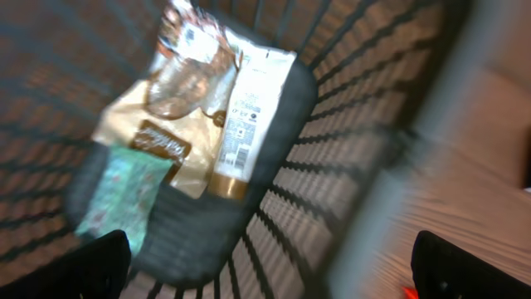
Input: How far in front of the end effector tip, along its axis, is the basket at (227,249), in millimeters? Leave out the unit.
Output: 202
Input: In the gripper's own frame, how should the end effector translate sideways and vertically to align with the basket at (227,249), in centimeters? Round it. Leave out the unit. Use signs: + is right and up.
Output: -5, -21
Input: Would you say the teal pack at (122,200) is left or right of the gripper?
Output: left
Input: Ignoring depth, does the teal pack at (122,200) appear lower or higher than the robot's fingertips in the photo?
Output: higher
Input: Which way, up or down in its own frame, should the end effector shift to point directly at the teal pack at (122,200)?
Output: down
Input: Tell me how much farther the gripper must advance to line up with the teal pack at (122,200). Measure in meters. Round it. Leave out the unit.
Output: 0.21
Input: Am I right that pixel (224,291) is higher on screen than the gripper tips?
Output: no
